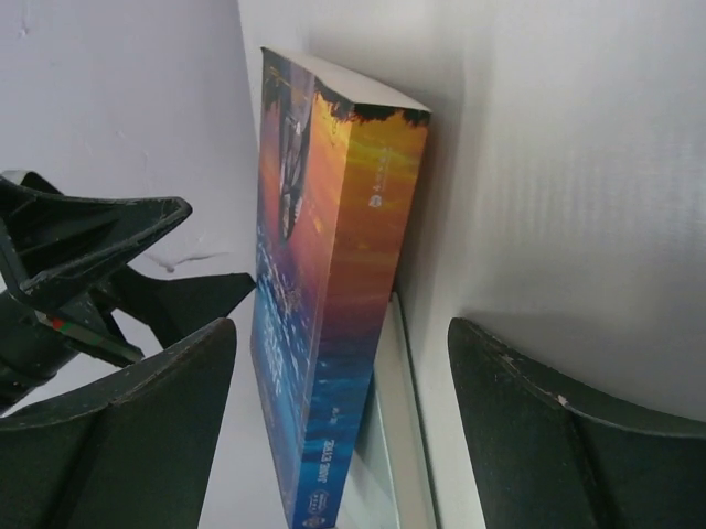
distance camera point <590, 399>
8.1 cm

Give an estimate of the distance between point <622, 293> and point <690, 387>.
2.0 cm

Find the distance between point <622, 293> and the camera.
8.6 cm

